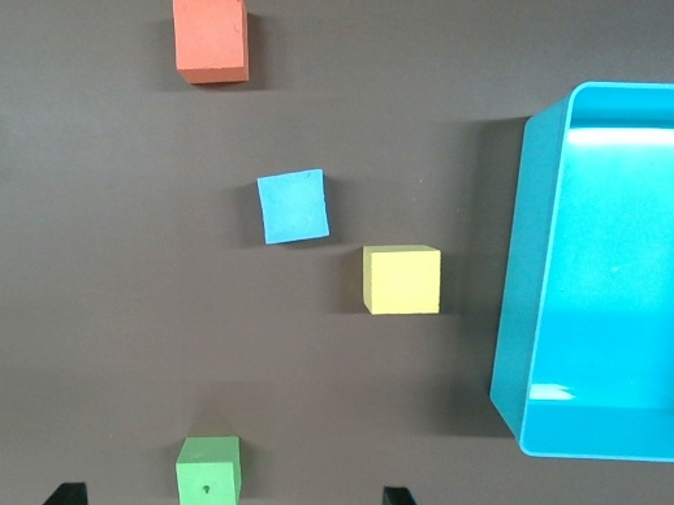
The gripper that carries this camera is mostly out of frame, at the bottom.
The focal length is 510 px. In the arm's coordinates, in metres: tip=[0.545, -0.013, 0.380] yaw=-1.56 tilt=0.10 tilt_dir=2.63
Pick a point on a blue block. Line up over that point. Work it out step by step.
Blue block: pixel (293, 204)
Where the gripper would land: (276, 299)
Error right in the image ≈ 0.019 m
Error up in the image ≈ 0.098 m
Image right, in the arm's axes = (cos(yaw), sin(yaw)) = (cos(-1.56), sin(-1.56)) = (0.011, -1.000)
Image up, in the arm's axes = (-sin(yaw), cos(yaw)) = (1.000, 0.011)
Move = error right × image right + error up × image up = 0.019 × (0.011, -1.000) + 0.098 × (1.000, 0.011) = (0.098, -0.018) m
Target = tip + move = (0.545, -0.013) + (0.098, -0.018) = (0.643, -0.031) m
Distance to move = √(0.098² + (-0.018)²) = 0.100 m
Lined up before moving (within 0.02 m)? 0.100 ≥ 0.02, so no
